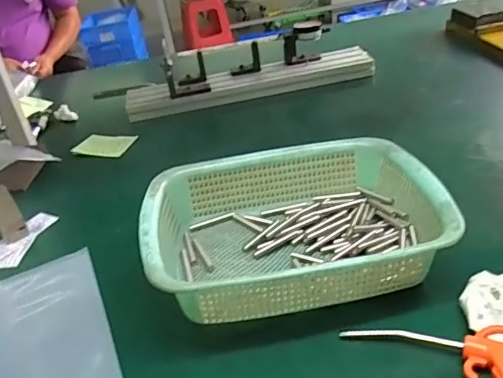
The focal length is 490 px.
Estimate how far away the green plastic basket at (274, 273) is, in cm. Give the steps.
Edge pixels: (140, 257), (457, 203)
Actual size ≈ 34.1 cm
Apparent size = √((457 - 140)² + (257 - 203)²) = 322 px
Distance = focal length · actual size / apparent size = 490 · 34.1 / 322 = 51.9 cm
